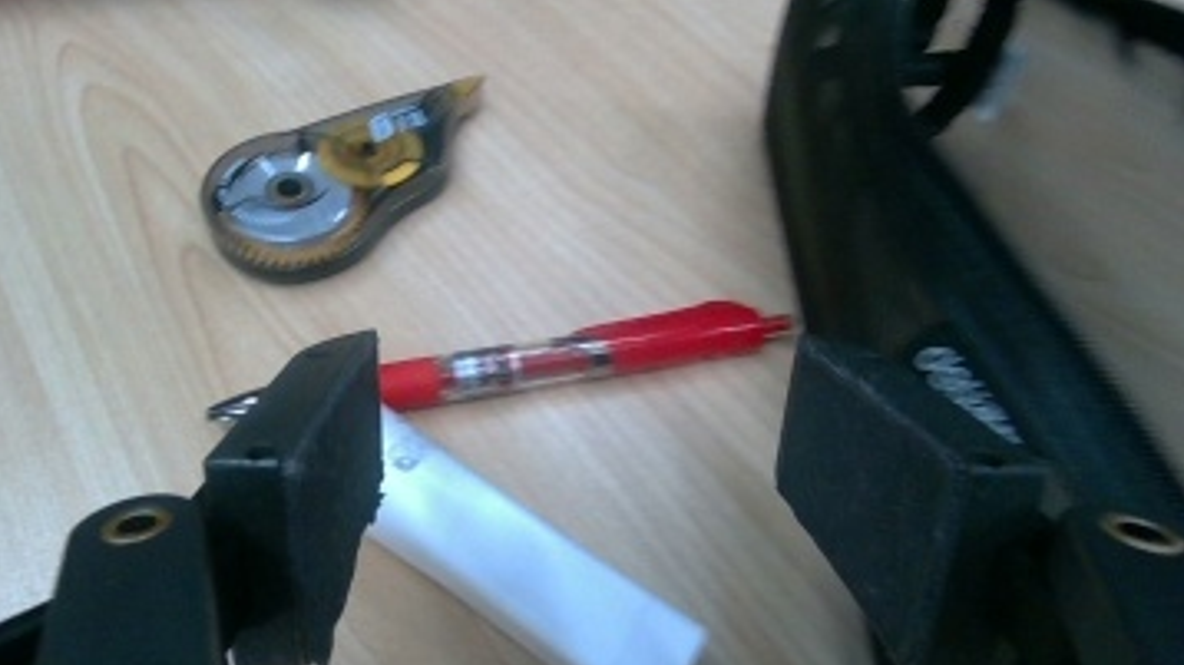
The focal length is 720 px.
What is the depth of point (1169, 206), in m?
0.239
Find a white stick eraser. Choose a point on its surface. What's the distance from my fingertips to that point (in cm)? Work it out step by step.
Where the fingertips would meet: at (568, 394), depth: about 11.2 cm
White stick eraser: at (603, 630), depth: about 13.3 cm
Forward = object depth - fingertip depth = 13.3 - 11.2 = 2.1 cm
Right of the fingertips: about 0.8 cm
Down from the fingertips: about 4.5 cm
Distance = sqrt(forward^2 + right^2 + down^2) = sqrt(2.1^2 + 0.8^2 + 4.5^2) = 5.0 cm
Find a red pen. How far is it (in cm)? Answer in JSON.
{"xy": [709, 329], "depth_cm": 18.7}
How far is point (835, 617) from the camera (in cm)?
15.5
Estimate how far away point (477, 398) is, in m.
0.181
